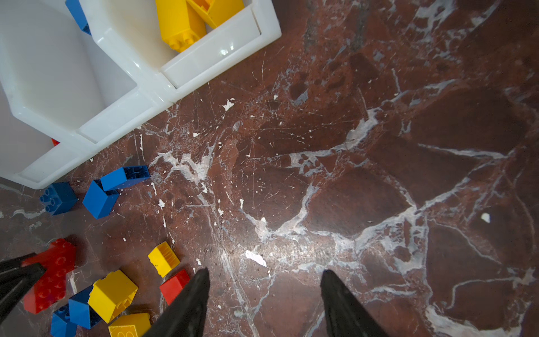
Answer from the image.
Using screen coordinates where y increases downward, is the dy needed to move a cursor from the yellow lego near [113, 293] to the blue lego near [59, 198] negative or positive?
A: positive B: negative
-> B
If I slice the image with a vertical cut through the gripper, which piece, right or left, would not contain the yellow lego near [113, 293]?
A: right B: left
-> A
